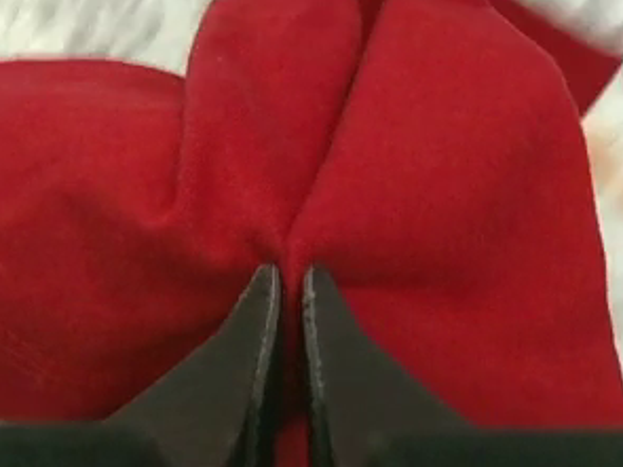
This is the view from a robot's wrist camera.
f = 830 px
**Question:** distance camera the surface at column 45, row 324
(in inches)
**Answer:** Approx. 6.2 in.

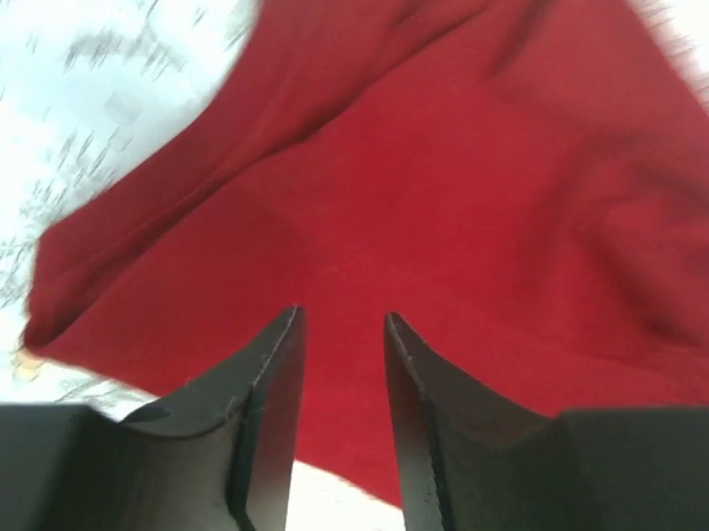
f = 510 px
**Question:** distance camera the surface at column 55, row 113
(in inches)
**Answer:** Approx. 7.2 in.

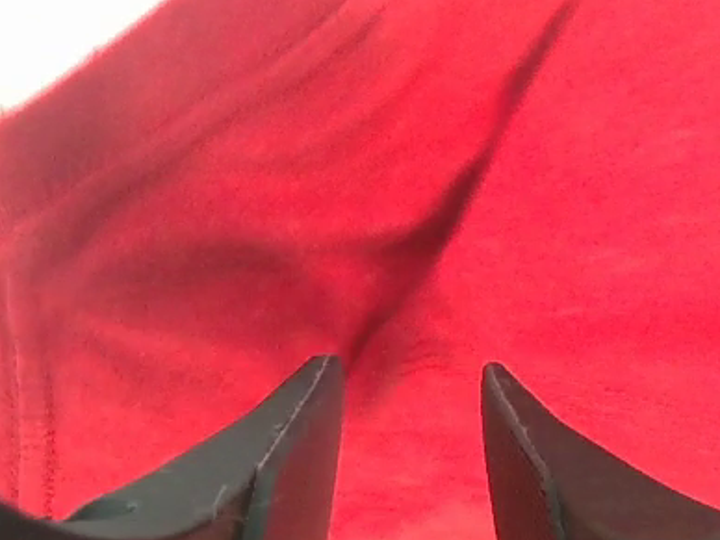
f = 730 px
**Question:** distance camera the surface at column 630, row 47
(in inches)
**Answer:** Approx. 5.4 in.

